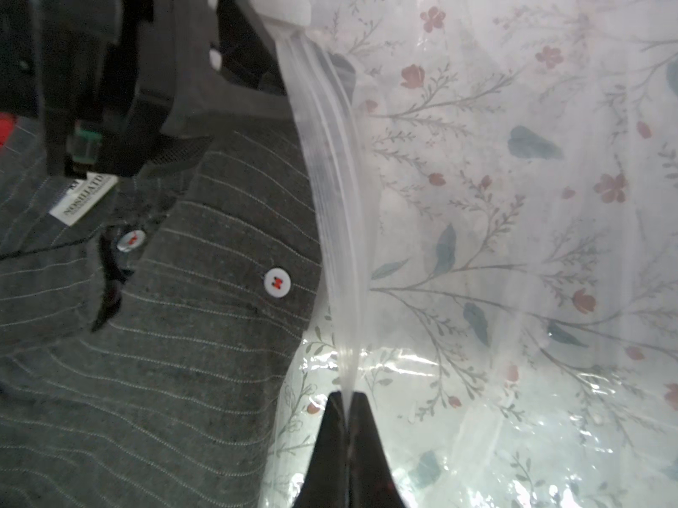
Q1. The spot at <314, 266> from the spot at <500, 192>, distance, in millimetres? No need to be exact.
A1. Approx. 113 mm.

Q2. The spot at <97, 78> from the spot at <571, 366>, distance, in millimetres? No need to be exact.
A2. Approx. 226 mm.

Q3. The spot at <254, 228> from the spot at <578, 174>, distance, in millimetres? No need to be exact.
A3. Approx. 180 mm.

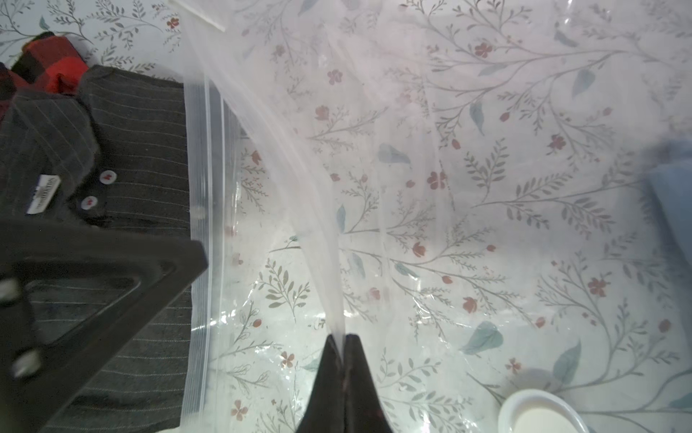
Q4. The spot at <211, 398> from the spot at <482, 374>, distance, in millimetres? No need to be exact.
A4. Approx. 224 mm.

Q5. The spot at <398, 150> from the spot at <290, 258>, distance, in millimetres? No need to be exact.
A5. Approx. 139 mm.

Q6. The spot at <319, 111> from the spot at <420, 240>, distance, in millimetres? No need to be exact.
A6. Approx. 154 mm.

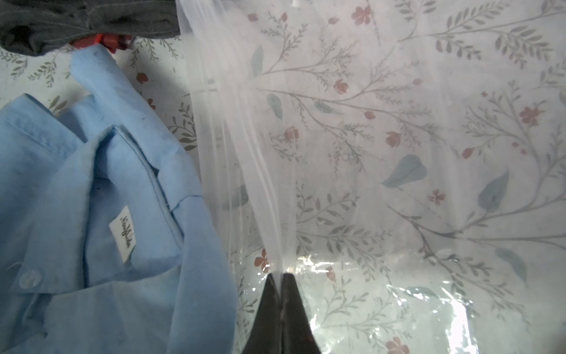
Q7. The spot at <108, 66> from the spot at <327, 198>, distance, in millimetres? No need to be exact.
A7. Approx. 178 mm.

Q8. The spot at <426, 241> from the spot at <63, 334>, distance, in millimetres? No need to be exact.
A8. Approx. 246 mm.

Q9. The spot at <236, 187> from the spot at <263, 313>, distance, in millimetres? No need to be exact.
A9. Approx. 102 mm.

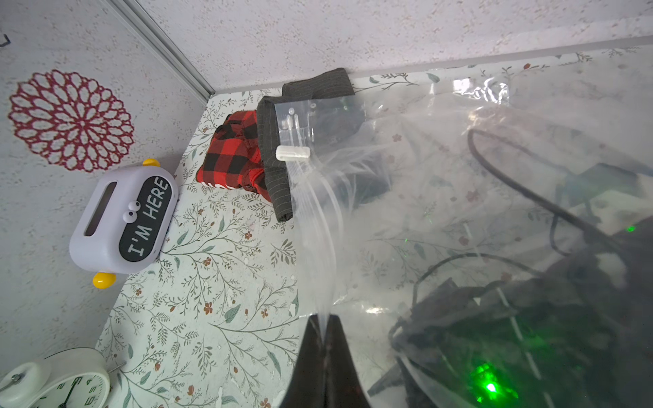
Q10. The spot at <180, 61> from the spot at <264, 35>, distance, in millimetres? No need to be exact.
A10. Approx. 256 mm.

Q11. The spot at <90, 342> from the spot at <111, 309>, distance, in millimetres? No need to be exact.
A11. Approx. 60 mm.

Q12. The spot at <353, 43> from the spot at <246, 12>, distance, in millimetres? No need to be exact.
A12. Approx. 218 mm.

